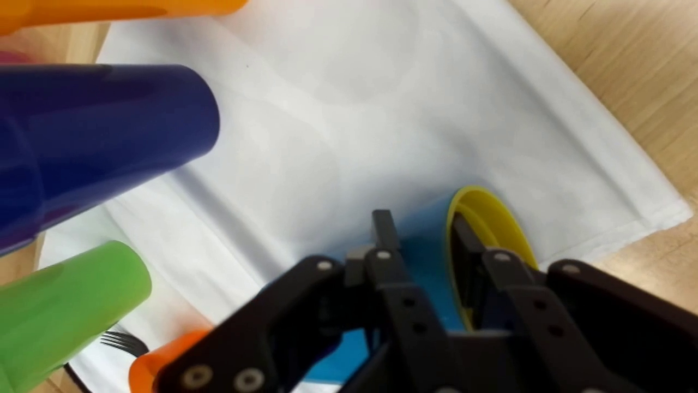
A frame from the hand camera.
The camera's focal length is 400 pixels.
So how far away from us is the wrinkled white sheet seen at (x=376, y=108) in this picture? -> 22.5 centimetres
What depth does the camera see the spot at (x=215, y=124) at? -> 27.1 centimetres
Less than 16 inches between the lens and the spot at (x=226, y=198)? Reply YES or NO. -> YES
